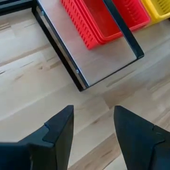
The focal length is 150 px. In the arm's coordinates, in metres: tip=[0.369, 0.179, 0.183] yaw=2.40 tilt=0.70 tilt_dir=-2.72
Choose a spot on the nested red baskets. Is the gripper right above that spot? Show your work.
Nested red baskets: pixel (102, 21)
Where the gripper would land: (55, 124)
Gap right in the image ≈ 0.059 m
Gap up in the image ≈ 0.172 m
Image right, in the arm's axes = (cos(yaw), sin(yaw)) = (cos(2.40), sin(2.40)) = (-0.737, 0.675)
Image up, in the arm's axes = (-sin(yaw), cos(yaw)) = (-0.675, -0.737)
Move = gap right × image right + gap up × image up = 0.059 × (-0.737, 0.675) + 0.172 × (-0.675, -0.737) = (-0.160, -0.087) m
Goal = tip + move = (0.369, 0.179) + (-0.160, -0.087) = (0.209, 0.092) m
Distance to move = √((-0.160)² + (-0.087)²) = 0.182 m
Lined up (within 0.02 m)? 0.182 ≥ 0.02, so no
